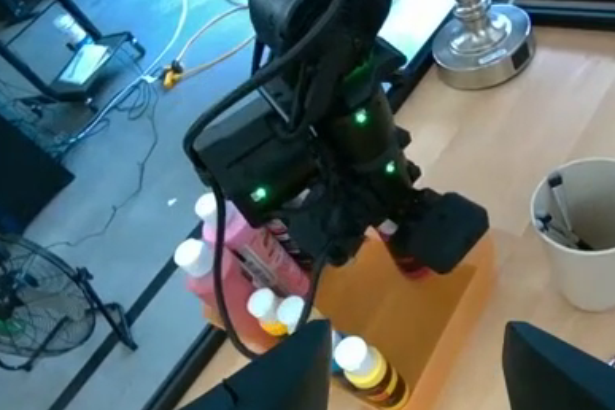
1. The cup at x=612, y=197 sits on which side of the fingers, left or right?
right
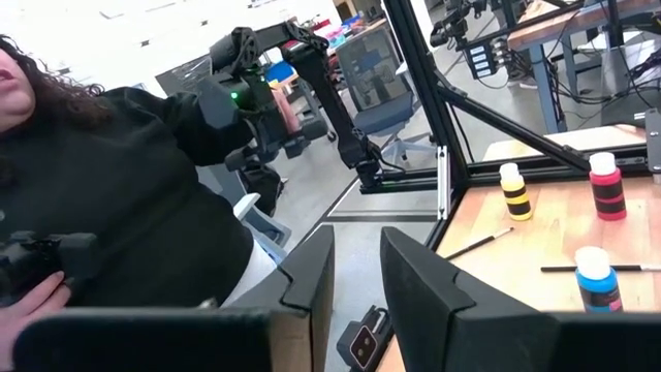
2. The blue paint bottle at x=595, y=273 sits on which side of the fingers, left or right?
right
